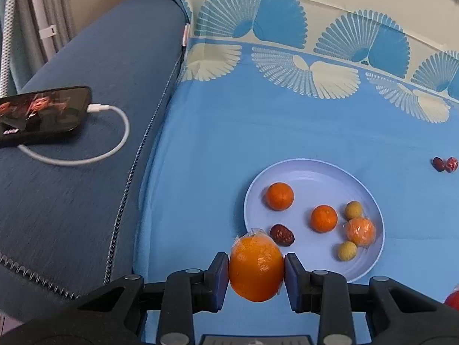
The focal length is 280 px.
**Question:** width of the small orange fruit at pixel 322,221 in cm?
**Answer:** about 3.7 centimetres

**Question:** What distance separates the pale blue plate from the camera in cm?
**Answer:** about 41.9 centimetres

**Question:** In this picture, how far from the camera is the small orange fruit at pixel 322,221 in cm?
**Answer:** about 36.1 centimetres

